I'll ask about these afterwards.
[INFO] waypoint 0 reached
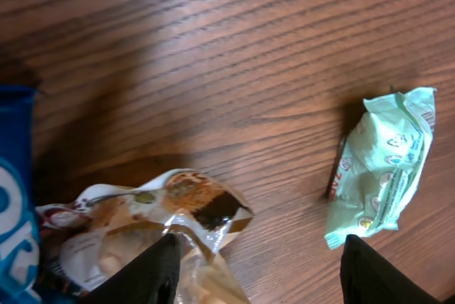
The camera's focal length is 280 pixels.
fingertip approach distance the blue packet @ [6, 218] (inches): 0.6
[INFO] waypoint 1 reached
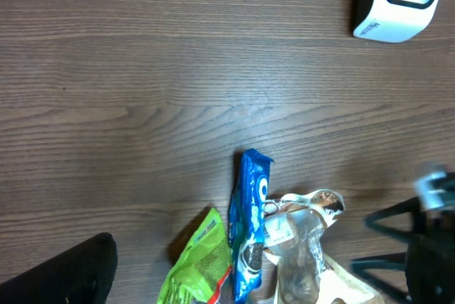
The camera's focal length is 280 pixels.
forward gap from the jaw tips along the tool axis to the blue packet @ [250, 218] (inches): 7.6
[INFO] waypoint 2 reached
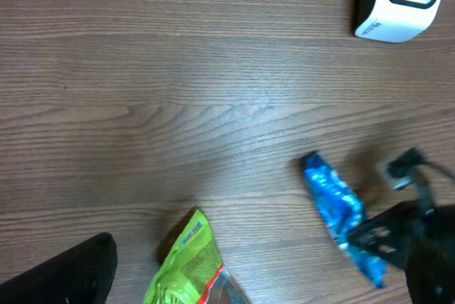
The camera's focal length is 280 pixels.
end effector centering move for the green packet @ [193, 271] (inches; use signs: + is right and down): (-2.9, 7.4)
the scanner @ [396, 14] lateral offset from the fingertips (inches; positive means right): 6.8
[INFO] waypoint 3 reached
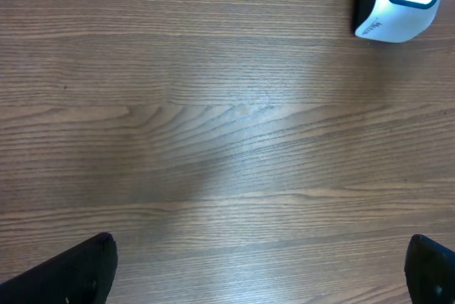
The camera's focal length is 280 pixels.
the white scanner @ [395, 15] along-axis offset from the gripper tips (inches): 12.3
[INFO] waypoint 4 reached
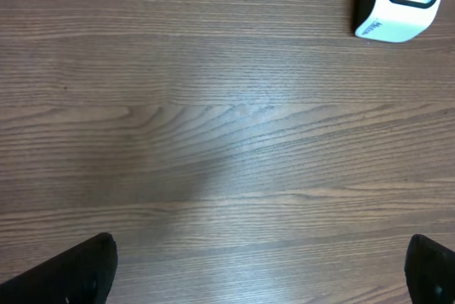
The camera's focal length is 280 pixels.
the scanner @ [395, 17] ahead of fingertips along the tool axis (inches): 12.4
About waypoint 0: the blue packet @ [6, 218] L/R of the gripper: left
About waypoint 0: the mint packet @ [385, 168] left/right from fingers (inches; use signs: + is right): 3.5
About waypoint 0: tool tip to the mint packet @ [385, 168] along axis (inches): 3.7
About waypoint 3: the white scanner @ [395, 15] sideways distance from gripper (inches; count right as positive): 6.8
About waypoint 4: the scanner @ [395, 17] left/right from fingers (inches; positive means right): 6.8
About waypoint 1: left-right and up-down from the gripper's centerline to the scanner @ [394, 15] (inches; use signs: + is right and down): (6.8, -2.9)
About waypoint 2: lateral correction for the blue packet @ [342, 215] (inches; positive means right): 4.5
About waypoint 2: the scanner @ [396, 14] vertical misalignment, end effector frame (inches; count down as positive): -2.9
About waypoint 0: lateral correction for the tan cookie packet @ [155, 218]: left
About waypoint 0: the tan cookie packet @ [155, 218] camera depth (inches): 4.7
